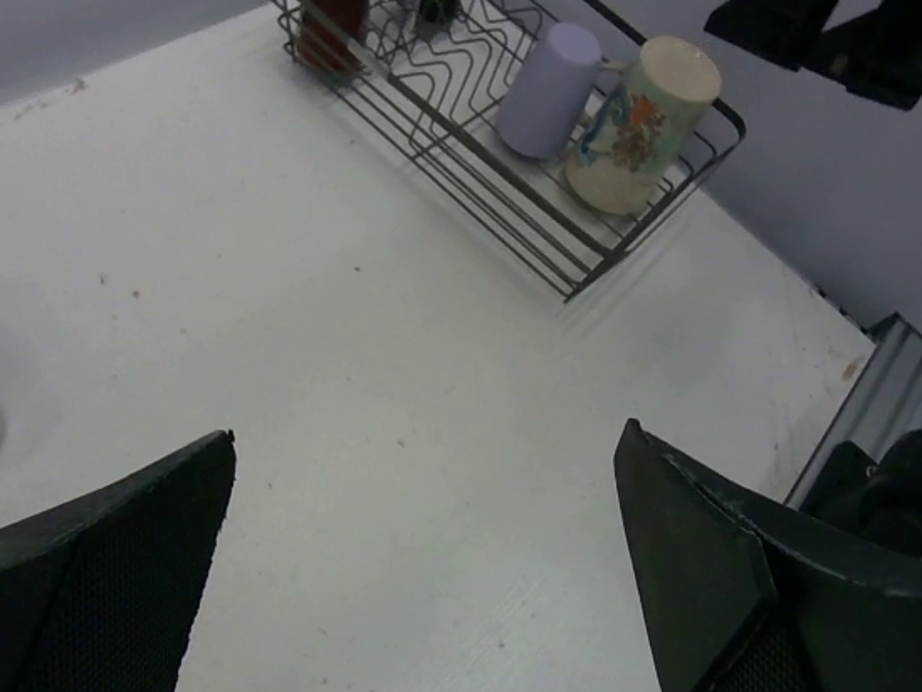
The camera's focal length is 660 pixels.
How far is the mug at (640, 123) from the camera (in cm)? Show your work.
Actual size: about 7.5 cm
Opposite edges: (606, 101), (679, 149)
Apparent size = sqrt((679 - 606)^2 + (149 - 101)^2) = 87 px
Depth = focal length * actual size / apparent size = 660 * 7.5 / 87 = 56.9 cm
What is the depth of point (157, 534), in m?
0.111
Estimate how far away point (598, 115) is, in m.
0.591
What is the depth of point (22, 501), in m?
0.417
